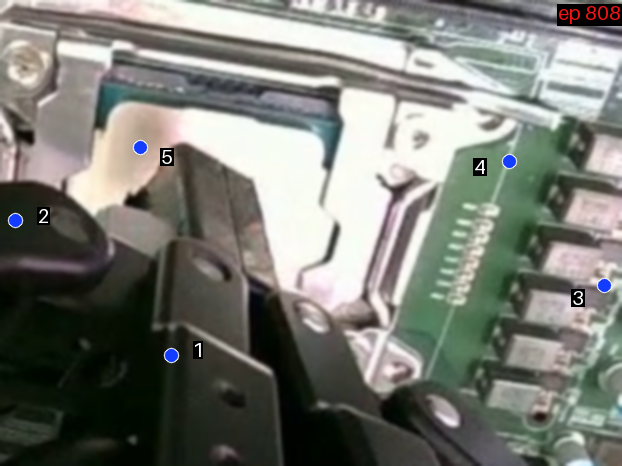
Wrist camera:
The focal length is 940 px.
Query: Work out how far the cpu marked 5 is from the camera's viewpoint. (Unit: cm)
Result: 16.6
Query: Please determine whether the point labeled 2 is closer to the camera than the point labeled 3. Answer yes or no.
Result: yes
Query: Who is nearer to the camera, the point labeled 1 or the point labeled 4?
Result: point labeled 1
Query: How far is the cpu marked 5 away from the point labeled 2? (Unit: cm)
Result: 6.1
